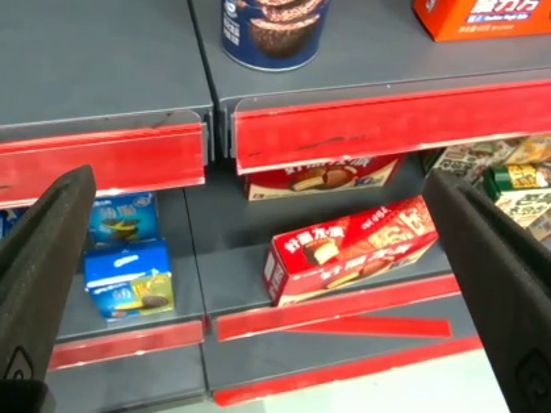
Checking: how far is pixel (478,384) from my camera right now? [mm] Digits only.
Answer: 1145
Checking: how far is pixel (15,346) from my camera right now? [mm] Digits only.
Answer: 70
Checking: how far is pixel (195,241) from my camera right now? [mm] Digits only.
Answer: 677
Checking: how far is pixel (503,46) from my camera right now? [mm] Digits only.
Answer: 335
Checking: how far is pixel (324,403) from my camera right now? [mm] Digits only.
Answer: 1066
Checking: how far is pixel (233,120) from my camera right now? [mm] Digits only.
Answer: 285
